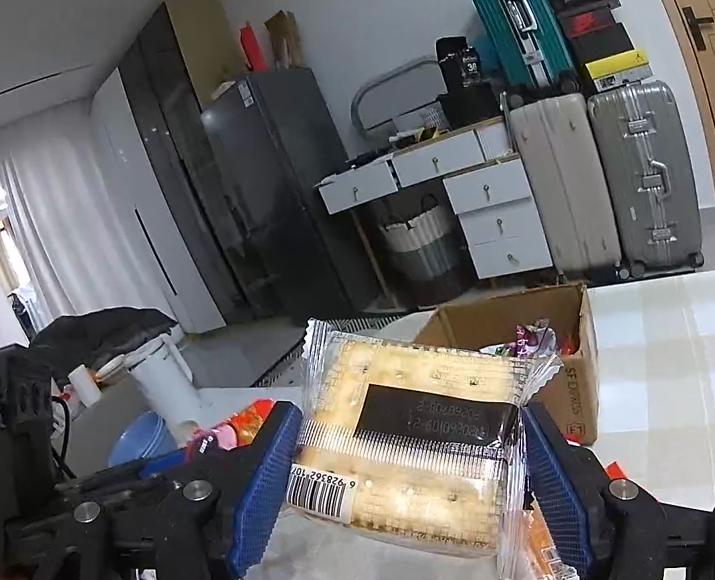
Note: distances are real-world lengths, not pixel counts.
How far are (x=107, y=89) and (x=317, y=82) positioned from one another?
1999 millimetres

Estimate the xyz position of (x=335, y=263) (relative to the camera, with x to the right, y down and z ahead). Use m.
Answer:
(-0.116, -0.143, 2.182)

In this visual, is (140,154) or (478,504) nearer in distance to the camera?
(478,504)

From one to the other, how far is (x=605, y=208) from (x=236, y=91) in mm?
1884

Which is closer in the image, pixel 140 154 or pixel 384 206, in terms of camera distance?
pixel 384 206

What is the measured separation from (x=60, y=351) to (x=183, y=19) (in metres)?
2.148

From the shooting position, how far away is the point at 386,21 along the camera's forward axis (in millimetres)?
1880

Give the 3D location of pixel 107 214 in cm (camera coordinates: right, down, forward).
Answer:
(-225.3, -69.3, 311.3)

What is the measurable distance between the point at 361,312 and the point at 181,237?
1.619m

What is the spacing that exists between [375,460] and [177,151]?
2916 mm

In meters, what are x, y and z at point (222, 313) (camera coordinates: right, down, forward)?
(-1.079, 0.178, 3.119)

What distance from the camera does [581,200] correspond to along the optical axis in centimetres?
136.8

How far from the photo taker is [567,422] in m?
0.319

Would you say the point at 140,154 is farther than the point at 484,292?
Yes

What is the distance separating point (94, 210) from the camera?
3017mm

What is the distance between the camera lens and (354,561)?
31.8 centimetres

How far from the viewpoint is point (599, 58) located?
1192 mm

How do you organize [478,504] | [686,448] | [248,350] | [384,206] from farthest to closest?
[248,350]
[384,206]
[686,448]
[478,504]

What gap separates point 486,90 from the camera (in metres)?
1.467

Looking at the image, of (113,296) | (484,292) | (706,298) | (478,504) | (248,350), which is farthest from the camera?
(113,296)

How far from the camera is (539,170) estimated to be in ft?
4.645

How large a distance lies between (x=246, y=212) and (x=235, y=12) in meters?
1.507

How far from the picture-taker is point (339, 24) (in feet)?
6.609
